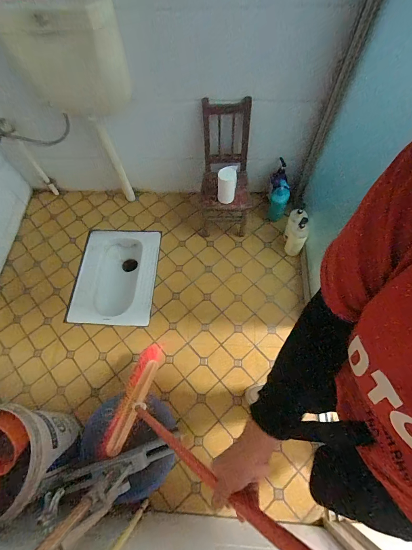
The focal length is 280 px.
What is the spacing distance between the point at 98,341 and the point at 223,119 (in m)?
1.14

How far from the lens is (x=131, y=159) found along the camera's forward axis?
145.9 cm

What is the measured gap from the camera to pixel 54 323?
1370mm

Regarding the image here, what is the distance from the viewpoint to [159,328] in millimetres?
1336

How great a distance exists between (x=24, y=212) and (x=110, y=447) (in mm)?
1435

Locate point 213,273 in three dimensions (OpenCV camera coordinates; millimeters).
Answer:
(39, -5, 1461)

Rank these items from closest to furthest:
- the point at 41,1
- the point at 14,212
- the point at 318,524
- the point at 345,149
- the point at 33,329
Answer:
the point at 41,1, the point at 318,524, the point at 345,149, the point at 33,329, the point at 14,212

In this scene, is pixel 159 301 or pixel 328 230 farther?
pixel 159 301

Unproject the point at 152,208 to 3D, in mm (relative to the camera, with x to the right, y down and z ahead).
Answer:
(-315, -391, 1672)

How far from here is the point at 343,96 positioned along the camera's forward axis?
1.04 metres

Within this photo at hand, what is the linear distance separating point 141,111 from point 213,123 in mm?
337

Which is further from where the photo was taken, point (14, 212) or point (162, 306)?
point (14, 212)

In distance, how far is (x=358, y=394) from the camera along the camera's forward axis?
315mm

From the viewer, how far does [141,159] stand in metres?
1.48

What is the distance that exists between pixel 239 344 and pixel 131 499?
686 millimetres

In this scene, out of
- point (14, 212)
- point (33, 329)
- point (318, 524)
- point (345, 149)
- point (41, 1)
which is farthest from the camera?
point (14, 212)

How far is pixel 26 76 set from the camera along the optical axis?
1084 millimetres

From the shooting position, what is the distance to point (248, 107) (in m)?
1.20

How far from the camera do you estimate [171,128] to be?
4.497 feet

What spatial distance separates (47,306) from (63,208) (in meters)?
0.59

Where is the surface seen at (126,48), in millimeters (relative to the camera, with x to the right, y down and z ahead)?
(-278, -794, 990)

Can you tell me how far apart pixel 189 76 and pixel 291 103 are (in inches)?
17.82
